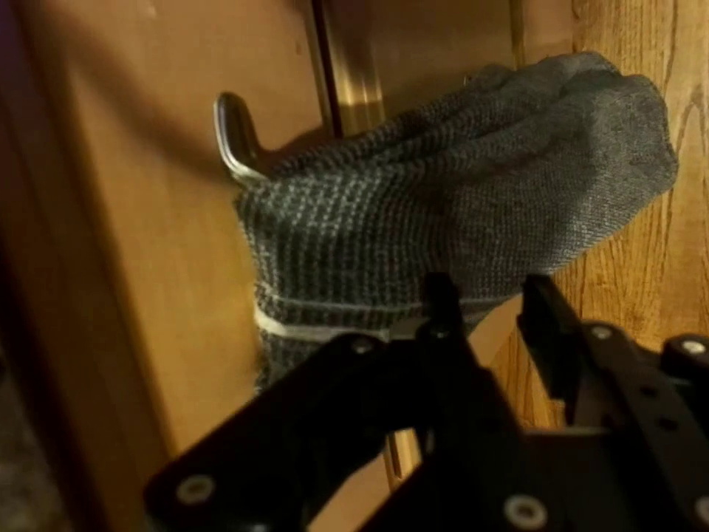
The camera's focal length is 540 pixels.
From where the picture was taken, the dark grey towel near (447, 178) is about 19.9 centimeters away.
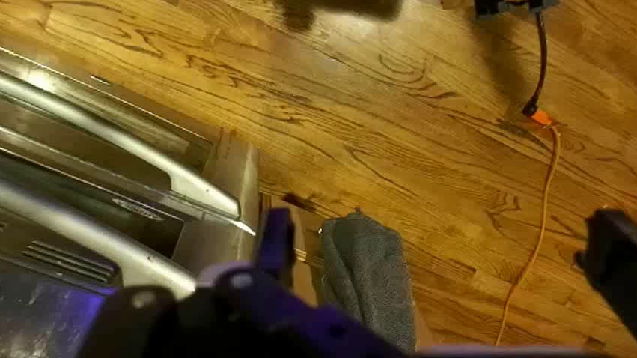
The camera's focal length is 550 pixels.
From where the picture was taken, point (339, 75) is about 137.7 centimeters away.
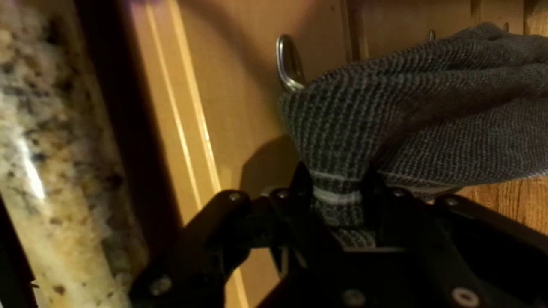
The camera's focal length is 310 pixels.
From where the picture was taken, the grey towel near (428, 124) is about 18.2 centimeters away.
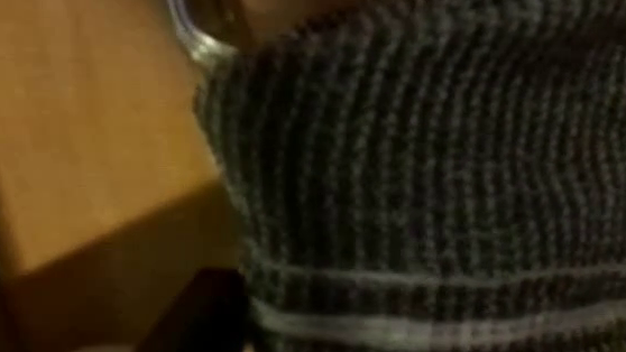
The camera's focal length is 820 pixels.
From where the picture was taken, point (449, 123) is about 14.7 centimeters away.
